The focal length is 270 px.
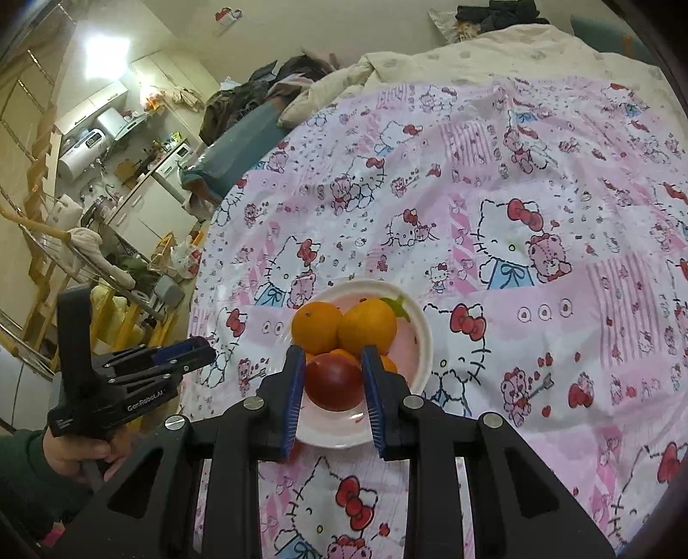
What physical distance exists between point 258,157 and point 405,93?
0.415 meters

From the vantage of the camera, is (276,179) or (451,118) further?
(276,179)

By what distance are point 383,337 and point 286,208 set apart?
1.056 feet

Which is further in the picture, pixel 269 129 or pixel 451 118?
pixel 269 129

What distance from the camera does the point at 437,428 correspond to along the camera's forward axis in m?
0.065

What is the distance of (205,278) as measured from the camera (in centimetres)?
50.6

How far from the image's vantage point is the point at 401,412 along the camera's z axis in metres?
0.075

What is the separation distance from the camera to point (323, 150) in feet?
1.826

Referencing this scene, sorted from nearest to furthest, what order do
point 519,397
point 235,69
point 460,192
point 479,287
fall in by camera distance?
point 519,397 → point 479,287 → point 460,192 → point 235,69

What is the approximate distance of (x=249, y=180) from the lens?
526mm

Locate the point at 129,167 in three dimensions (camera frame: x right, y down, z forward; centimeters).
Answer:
(-226.7, -132.5, 207.4)

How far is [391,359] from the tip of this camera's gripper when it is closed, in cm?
15.2

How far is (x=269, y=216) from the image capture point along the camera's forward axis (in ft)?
1.570

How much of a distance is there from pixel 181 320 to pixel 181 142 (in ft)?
6.822

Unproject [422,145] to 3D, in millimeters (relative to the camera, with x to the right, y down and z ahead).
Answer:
(149, -235, 380)

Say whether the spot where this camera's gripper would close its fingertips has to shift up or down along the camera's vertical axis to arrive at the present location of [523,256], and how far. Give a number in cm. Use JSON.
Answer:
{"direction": "up", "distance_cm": 6.8}

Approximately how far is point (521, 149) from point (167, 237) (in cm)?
236.6

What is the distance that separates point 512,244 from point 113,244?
271.8 cm

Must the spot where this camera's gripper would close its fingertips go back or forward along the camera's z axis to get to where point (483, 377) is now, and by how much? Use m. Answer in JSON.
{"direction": "forward", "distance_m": 0.065}

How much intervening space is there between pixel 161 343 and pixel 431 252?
1478mm

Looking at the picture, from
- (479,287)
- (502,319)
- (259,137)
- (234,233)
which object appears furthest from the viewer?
(259,137)

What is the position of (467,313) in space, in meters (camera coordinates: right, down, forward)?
(0.134, 0.027, 0.240)

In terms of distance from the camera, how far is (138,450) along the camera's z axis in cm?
4.9

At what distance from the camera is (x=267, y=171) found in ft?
1.756

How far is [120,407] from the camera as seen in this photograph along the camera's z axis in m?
0.122

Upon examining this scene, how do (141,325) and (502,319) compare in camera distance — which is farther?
(141,325)

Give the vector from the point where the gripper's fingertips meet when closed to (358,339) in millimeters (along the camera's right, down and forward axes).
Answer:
(24, 15, 127)
